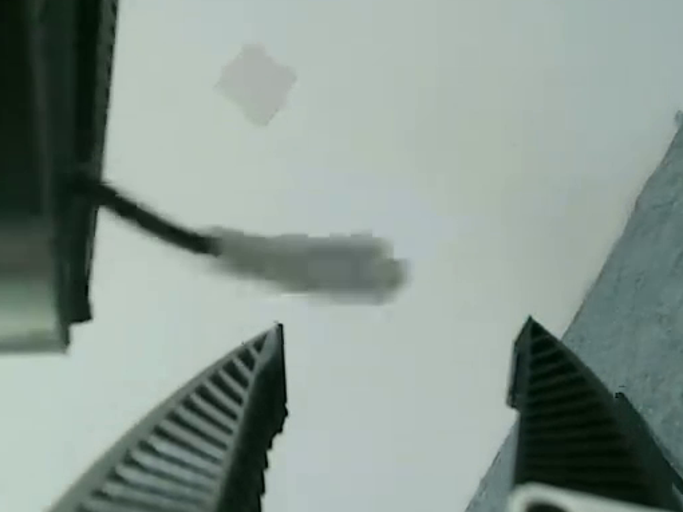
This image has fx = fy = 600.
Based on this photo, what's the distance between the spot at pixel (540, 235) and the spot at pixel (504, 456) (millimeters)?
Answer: Roughly 201 mm.
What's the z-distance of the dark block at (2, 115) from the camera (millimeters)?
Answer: Approximately 65 mm.
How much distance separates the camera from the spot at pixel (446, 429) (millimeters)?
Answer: Maybe 543 mm.
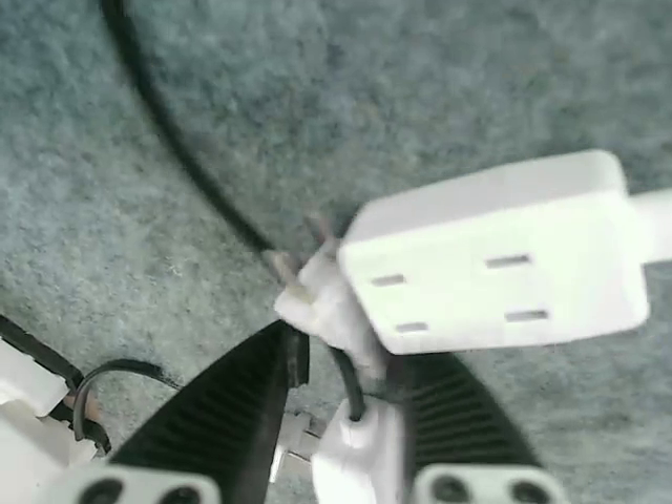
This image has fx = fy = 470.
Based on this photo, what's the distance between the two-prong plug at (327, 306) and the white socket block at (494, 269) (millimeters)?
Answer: Roughly 36 mm.
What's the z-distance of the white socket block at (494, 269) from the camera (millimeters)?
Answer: Approximately 84 mm.
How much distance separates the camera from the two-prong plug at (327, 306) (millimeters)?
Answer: Maybe 101 mm.
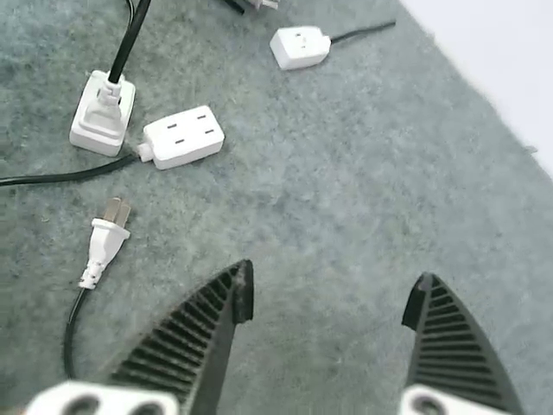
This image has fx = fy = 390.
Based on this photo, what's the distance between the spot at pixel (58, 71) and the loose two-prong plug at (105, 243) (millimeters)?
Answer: Roughly 125 mm.
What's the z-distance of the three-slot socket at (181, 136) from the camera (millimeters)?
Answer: Approximately 259 mm.
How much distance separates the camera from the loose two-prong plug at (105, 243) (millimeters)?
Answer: Maybe 221 mm.
